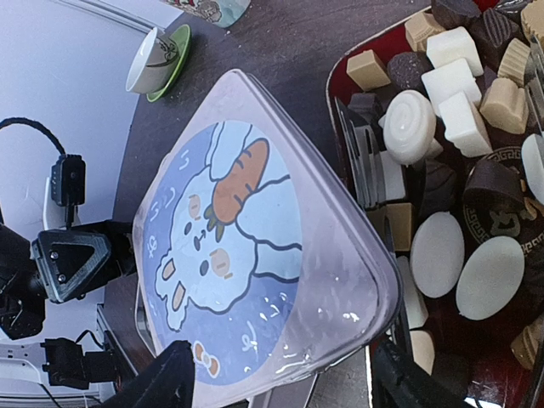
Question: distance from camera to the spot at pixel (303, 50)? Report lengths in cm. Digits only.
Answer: 23.0

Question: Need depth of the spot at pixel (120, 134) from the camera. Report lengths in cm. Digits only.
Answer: 62.6

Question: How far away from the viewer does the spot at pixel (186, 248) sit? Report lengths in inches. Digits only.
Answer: 6.6

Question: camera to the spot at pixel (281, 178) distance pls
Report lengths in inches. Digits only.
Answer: 4.9

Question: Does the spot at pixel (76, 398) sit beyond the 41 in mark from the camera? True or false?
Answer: false

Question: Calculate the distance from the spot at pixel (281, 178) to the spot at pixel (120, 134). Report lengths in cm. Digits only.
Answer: 65.1

